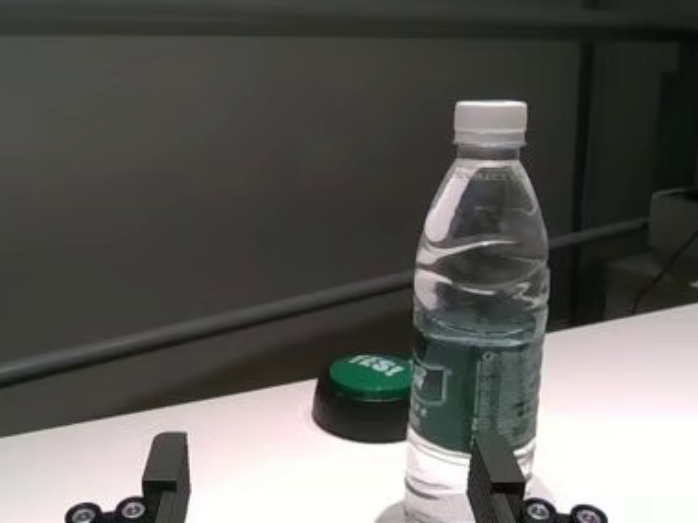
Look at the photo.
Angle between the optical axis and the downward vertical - 74°
